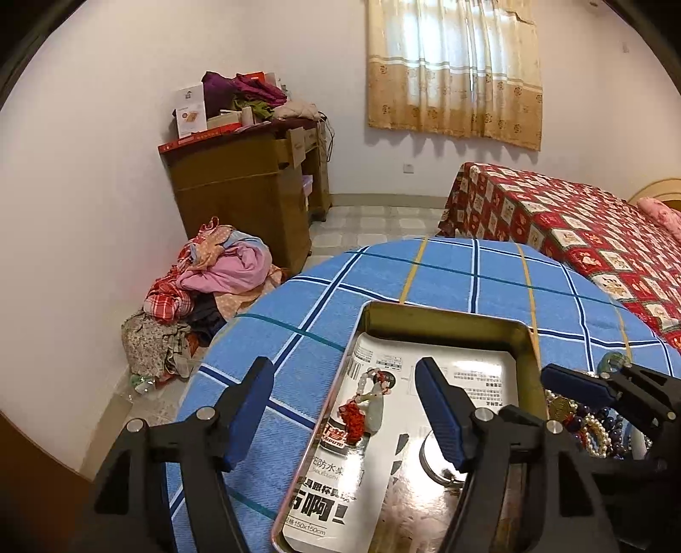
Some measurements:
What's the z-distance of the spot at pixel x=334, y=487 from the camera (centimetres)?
13.3 centimetres.
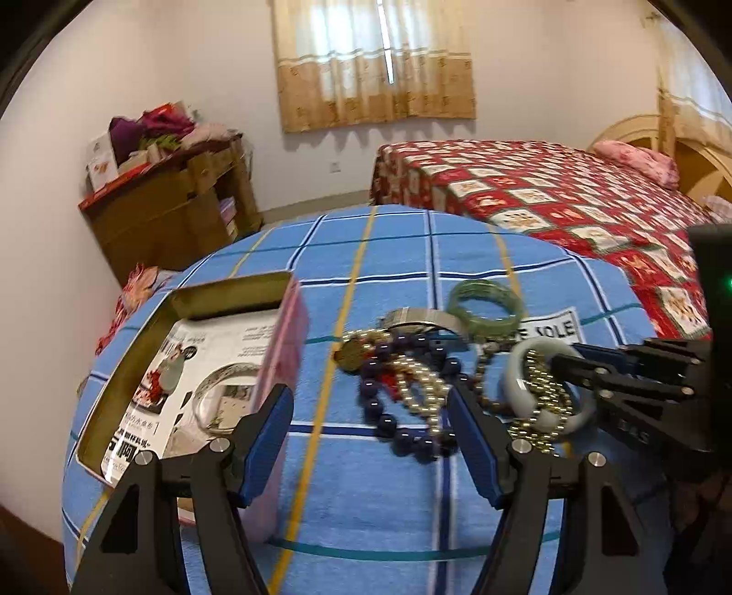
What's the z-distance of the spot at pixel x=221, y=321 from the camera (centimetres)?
25.1 centimetres.
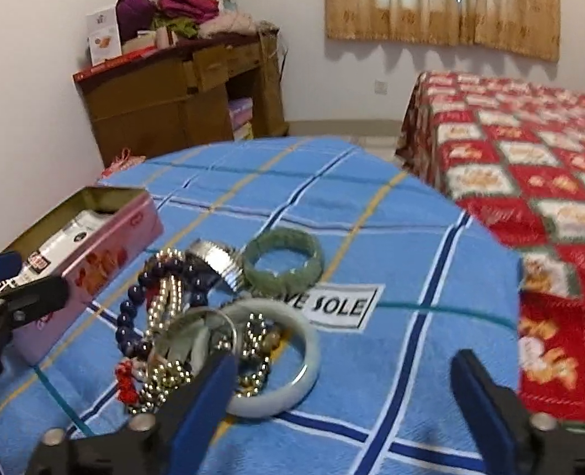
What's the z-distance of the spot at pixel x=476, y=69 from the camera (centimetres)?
172.1 centimetres.
